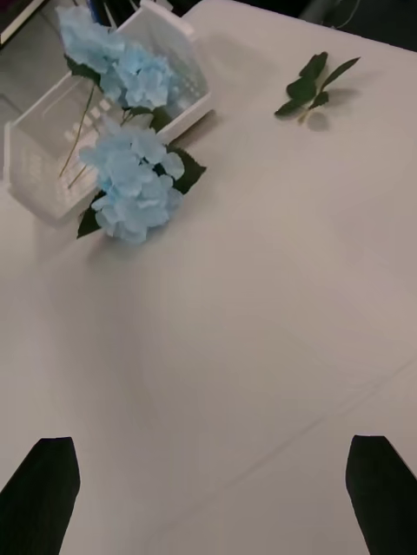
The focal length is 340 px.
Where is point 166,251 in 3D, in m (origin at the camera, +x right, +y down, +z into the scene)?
(-0.051, -0.036, 0.462)

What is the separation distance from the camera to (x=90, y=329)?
1.519ft

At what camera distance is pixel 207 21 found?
0.735 meters

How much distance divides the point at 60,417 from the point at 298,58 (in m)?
0.613

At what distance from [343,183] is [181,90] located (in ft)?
1.255

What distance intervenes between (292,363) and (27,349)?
0.401 meters

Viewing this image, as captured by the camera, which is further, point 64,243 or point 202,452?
point 64,243

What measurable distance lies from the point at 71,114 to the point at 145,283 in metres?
0.462

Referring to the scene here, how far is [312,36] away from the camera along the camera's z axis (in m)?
0.529

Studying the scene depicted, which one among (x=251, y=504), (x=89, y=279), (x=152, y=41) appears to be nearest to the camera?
(x=251, y=504)

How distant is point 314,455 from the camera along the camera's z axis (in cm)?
27.1

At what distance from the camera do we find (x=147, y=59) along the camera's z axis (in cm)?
54.7

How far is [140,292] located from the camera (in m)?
0.450

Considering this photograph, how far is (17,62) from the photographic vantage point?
5.579ft

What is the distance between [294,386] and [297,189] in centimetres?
22.8

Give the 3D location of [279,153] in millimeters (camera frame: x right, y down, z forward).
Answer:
(98, -164, 445)

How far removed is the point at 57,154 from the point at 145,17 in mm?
316

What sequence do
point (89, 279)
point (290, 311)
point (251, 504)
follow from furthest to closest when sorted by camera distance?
point (89, 279) > point (290, 311) > point (251, 504)

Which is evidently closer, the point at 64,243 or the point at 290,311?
the point at 290,311

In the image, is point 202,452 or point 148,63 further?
point 148,63

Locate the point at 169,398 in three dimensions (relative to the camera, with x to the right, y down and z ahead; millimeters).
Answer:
(-36, 126, 356)

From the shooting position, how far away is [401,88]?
0.397 metres

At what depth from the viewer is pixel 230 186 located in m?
0.461
